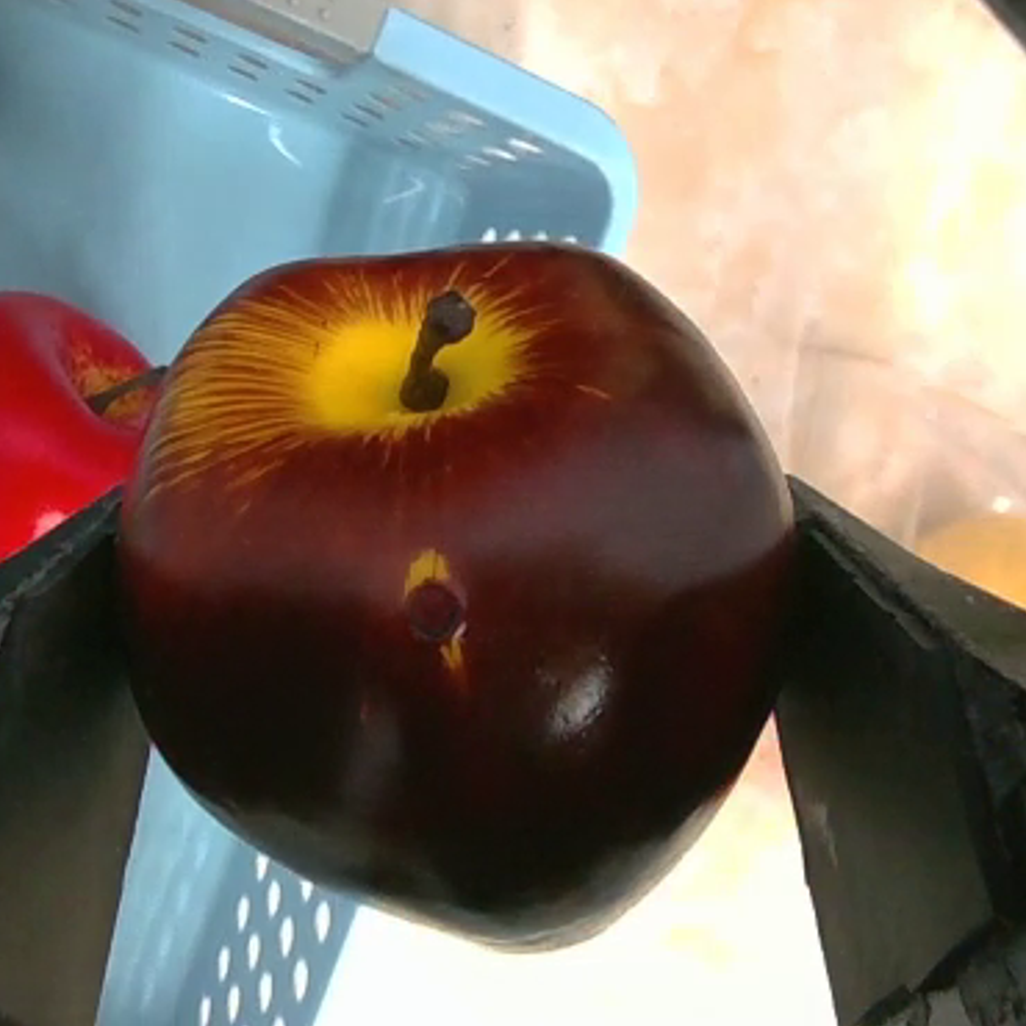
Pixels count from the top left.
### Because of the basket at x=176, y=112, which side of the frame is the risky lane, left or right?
left

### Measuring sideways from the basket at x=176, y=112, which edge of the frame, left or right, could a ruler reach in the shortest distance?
left

